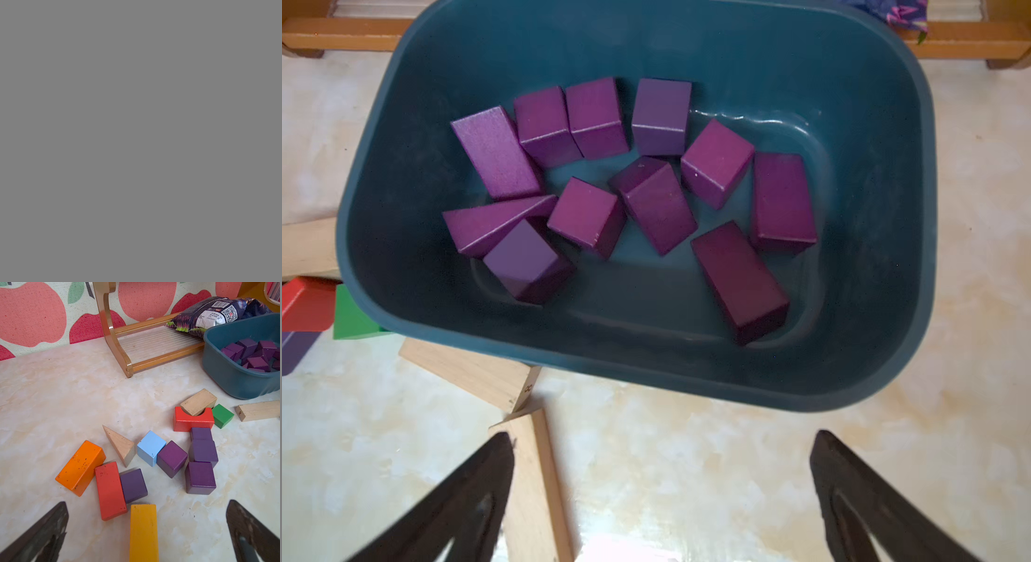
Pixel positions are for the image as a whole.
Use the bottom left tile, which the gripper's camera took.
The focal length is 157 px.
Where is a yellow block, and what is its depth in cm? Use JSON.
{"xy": [143, 531], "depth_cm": 16.7}
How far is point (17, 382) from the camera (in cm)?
34.9
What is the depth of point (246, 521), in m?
0.076
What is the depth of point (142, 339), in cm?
43.9
